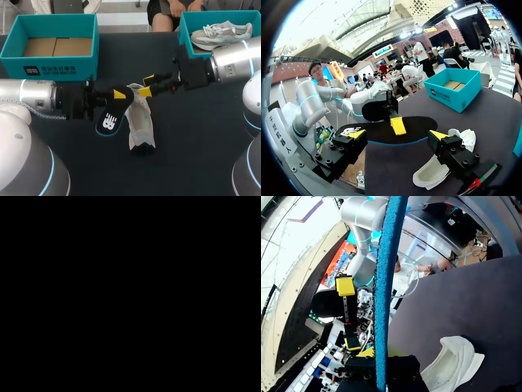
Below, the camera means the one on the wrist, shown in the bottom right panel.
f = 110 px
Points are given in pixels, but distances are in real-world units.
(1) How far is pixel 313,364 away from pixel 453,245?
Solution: 7603 mm
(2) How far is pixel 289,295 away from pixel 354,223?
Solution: 5945 mm
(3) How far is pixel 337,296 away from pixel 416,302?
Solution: 588 mm
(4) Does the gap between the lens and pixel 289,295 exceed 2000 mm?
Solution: yes
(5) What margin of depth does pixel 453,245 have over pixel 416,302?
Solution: 802 mm
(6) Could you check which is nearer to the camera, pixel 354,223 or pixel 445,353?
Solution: pixel 445,353
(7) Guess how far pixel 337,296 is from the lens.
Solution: 222 mm
